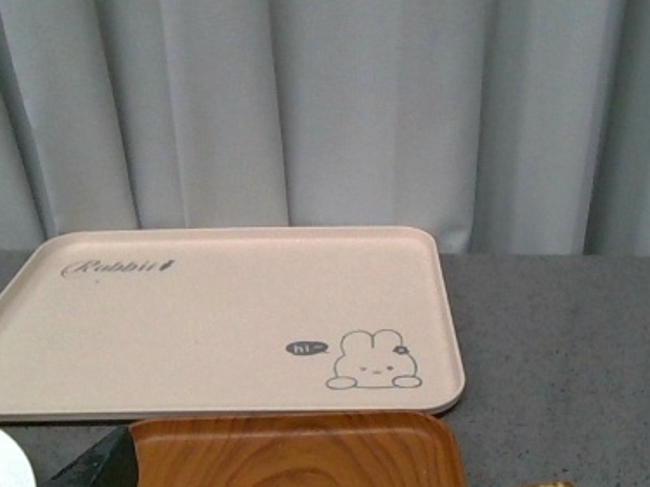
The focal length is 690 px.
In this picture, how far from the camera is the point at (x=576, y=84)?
58.3cm.
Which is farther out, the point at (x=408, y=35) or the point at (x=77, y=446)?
The point at (x=408, y=35).
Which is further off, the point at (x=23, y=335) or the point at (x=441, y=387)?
The point at (x=23, y=335).
